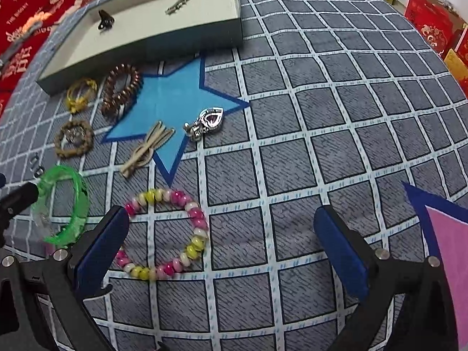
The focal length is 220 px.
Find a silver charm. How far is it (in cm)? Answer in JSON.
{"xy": [209, 119], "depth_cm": 17.0}
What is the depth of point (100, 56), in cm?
20.6
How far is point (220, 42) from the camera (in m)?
0.206
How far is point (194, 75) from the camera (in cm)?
20.1
